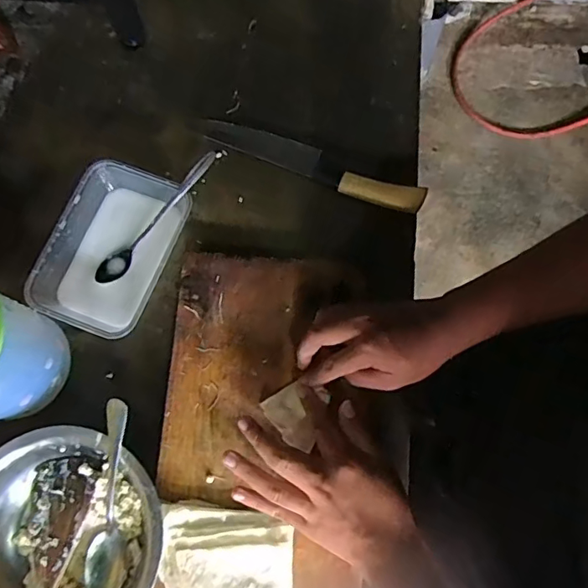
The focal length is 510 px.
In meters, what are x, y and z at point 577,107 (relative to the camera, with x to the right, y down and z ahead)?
(0.829, -0.545, 1.491)

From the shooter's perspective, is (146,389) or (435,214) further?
(435,214)

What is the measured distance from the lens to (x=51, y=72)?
23.59 inches

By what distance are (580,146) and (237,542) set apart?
1491mm

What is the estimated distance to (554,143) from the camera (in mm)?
1469

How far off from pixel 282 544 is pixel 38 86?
561 millimetres

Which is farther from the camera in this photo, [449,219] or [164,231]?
[449,219]

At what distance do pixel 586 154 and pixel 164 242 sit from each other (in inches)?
54.80

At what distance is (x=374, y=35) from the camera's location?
62.9 cm

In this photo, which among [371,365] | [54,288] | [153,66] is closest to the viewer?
[371,365]

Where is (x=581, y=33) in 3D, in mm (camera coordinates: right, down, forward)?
(889, -806, 1575)

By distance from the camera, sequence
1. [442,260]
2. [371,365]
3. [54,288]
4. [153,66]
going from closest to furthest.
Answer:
[371,365] → [54,288] → [153,66] → [442,260]

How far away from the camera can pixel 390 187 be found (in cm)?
54.4

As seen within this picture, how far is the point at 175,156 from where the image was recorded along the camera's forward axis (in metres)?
0.58

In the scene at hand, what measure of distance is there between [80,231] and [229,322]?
184 mm

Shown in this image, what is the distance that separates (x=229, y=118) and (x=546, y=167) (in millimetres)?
1202

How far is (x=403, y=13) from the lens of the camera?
0.63 meters

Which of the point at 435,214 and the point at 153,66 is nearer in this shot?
the point at 153,66

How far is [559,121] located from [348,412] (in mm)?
1394

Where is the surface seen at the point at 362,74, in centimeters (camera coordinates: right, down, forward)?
(8.2, -26.3, 61.2)

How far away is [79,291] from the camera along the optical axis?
521 mm

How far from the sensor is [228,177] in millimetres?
567

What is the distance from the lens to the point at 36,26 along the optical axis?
62.1 cm
